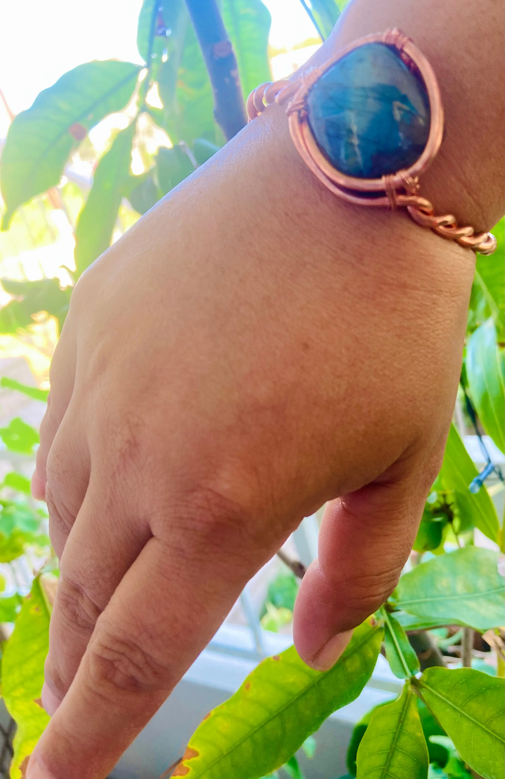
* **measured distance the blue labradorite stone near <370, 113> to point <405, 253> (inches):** 1.3
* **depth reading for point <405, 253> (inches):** 6.0
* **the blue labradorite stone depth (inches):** 5.7
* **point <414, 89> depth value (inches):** 5.7
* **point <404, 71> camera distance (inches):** 5.7
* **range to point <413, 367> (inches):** 6.1
